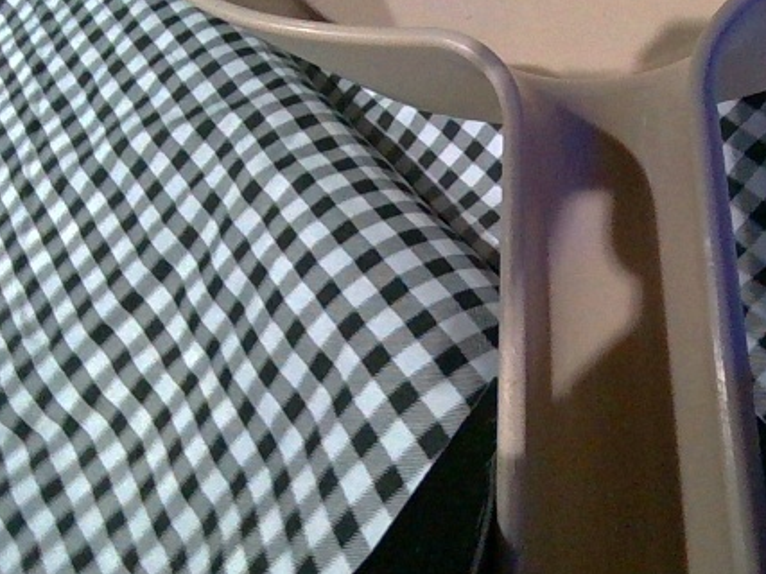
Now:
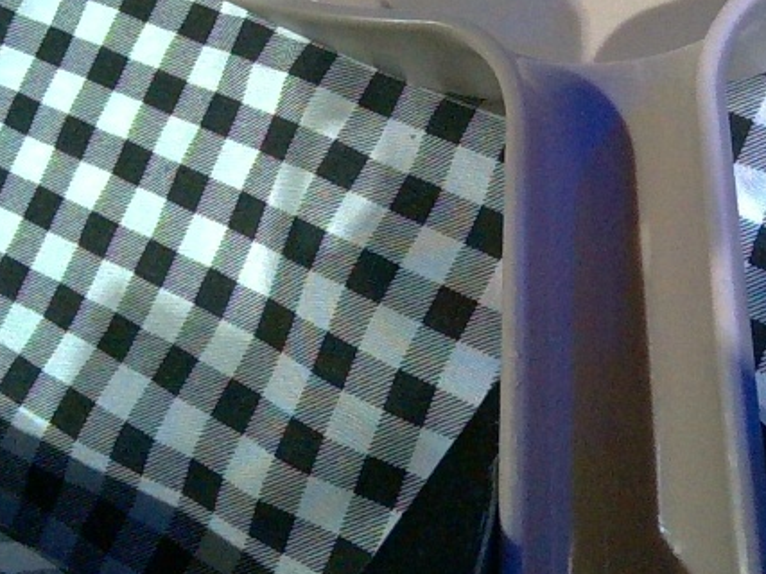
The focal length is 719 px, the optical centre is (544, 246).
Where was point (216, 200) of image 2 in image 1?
hidden
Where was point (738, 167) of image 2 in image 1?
out of view
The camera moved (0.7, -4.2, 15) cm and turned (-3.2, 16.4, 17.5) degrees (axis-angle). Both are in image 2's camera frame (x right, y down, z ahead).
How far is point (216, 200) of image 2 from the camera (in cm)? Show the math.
Match in image 1: hidden, so can't triangulate
Depth by eye ≈ 18.6 cm
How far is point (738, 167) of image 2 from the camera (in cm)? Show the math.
Match in image 1: out of view, so can't triangulate
Depth by eye ≈ 16.1 cm
